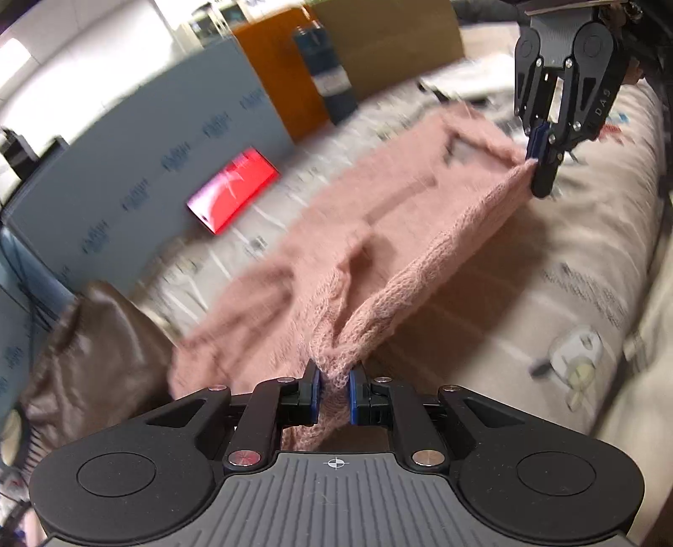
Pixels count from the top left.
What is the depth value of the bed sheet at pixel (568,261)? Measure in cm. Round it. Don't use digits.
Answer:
twenty centimetres
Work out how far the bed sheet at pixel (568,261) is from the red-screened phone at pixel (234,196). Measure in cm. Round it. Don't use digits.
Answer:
forty-six centimetres
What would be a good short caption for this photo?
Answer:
Two robot grippers holding pink fabric
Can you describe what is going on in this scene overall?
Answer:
Two black robotic grippers are holding a soft pink piece of fabric above a pale printed sheet, one from the bottom of the view and the other from the upper right. Behind the fabric are a bright red packet, a dark bottle, and grey-blue and brown panels. A brown, leathery-looking item sits on the left.
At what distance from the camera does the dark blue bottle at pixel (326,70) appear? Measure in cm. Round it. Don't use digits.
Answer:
forty-eight centimetres
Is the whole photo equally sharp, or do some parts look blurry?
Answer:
No, the background looks soft and blurry, while the gripper in the foreground is sharper.
